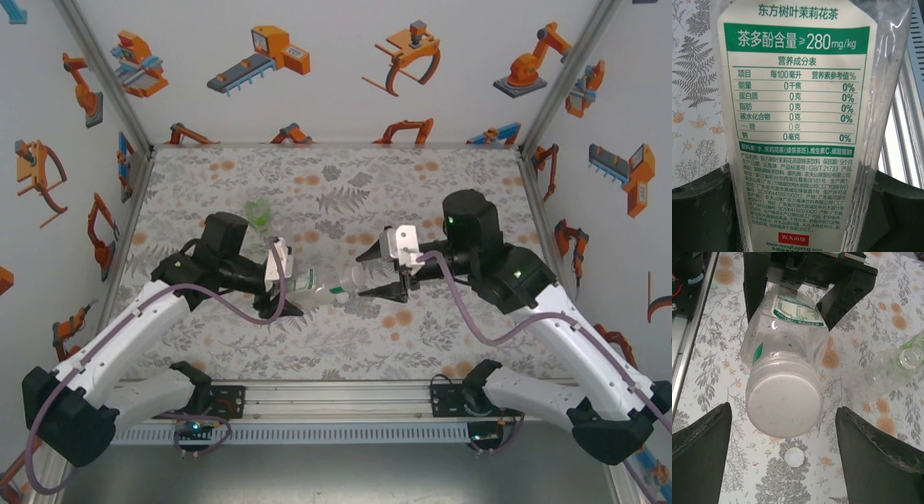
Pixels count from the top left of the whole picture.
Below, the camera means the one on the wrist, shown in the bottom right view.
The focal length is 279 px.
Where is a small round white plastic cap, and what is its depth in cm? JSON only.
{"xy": [794, 455], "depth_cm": 45.9}
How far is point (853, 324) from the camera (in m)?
0.606
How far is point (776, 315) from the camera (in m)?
0.199
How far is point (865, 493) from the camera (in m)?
0.095
